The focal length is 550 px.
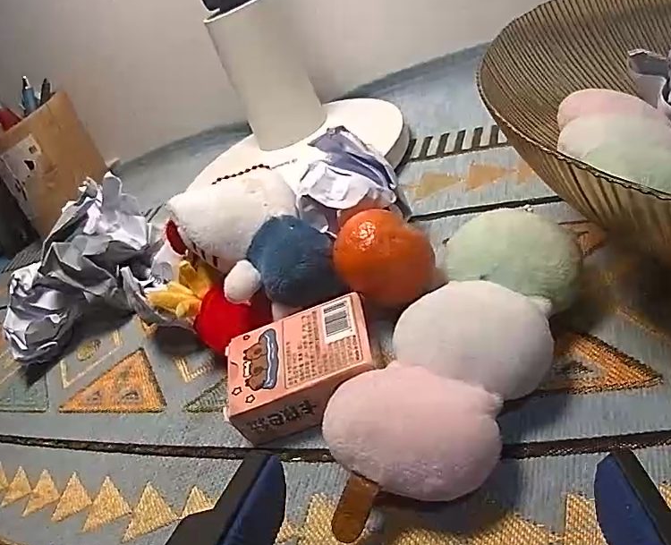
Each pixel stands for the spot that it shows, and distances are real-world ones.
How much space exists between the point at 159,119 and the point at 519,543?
46.0 cm

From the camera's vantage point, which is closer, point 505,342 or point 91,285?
point 505,342

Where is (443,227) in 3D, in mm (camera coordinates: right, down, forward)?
(50, -21, 254)

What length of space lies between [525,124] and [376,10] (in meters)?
0.21

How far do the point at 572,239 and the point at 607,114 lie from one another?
2.16 inches

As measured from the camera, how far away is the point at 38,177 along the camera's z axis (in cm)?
43.7

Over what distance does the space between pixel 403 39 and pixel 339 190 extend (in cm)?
20.2

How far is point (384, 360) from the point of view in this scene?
0.20 meters

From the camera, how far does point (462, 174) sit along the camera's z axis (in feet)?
0.94

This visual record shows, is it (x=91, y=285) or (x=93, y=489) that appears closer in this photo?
(x=93, y=489)

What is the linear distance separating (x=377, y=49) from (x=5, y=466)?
0.37 m

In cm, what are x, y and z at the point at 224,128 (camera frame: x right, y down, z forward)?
(-10.0, -12.5, 46.6)

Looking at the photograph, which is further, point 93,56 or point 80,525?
point 93,56

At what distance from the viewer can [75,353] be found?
0.31m

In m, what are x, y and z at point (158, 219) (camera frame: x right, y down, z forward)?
(-0.136, -0.041, 0.407)

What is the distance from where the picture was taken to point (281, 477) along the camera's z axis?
4.47 inches

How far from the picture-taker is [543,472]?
14.4cm

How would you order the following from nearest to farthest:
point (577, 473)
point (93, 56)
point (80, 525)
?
point (577, 473) → point (80, 525) → point (93, 56)

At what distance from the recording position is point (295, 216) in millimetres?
239

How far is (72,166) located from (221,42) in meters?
0.21

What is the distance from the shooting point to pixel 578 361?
16.7 centimetres

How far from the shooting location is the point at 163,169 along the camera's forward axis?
48.9 centimetres

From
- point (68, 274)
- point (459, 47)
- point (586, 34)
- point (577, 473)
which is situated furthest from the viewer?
point (459, 47)
